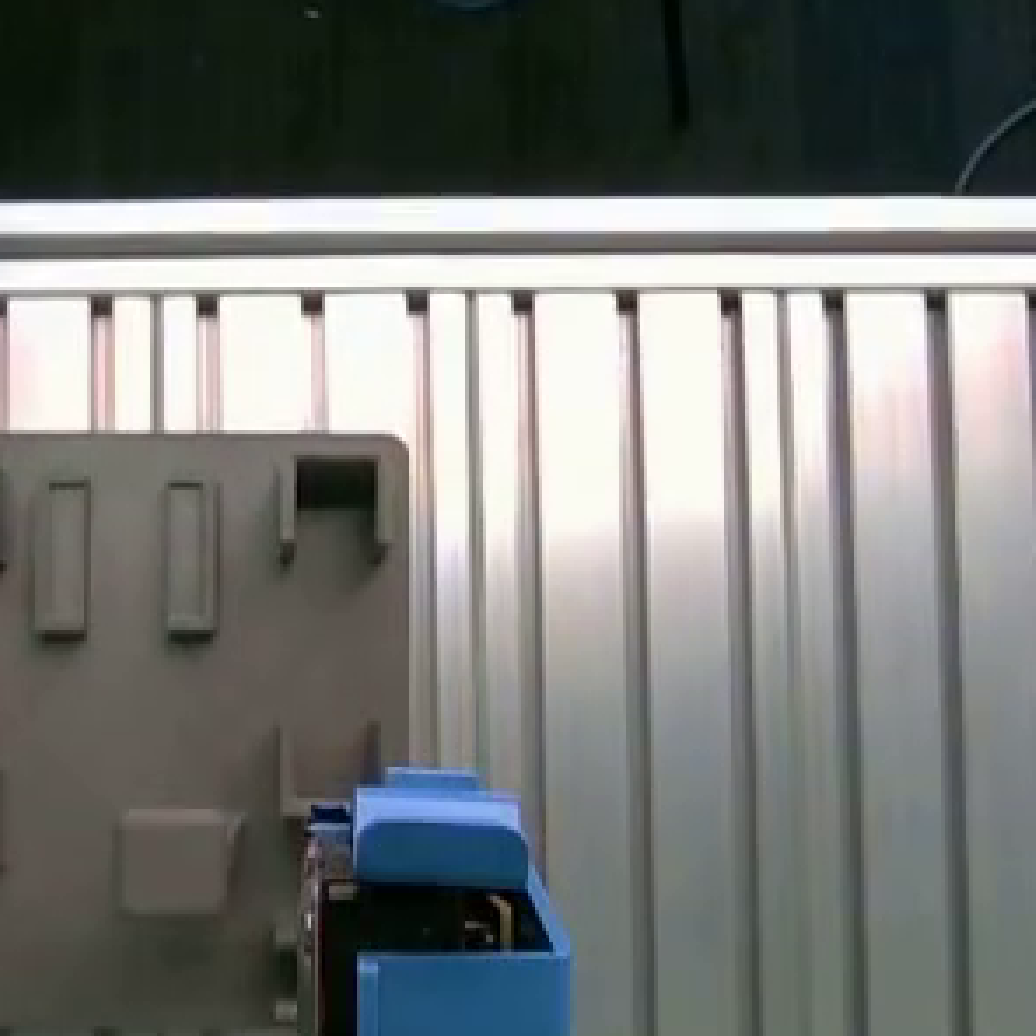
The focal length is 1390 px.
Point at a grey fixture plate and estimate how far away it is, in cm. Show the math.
Pixel: (124, 736)
Edge pixels: (121, 1031), (126, 436)
Apparent span = √((126 − 121)² + (1031 − 436)²) = 595 px
True span ≈ 21.7 cm
Depth = focal length × true span / apparent span = 1390 × 21.7 / 595 = 50.7 cm
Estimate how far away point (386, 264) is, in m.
0.524
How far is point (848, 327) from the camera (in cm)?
52.7
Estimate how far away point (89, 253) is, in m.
0.525
